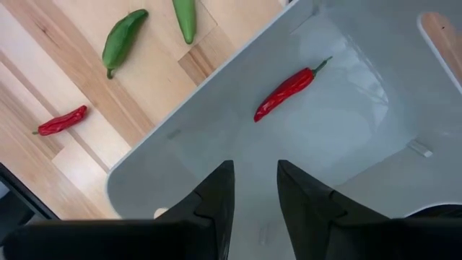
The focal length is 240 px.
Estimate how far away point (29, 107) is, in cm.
22.4
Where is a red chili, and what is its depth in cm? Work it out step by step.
Pixel: (297, 82)
Edges: (256, 111), (328, 61)
Span in pixels = sqrt((328 - 256)^2 + (111 - 61)^2) = 88 px
Actual span ≈ 6.2 cm
Distance from the camera = focal length * actual span / span in pixels = 240 * 6.2 / 88 = 16.9 cm
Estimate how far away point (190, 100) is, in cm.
11.3
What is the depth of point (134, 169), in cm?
14.6
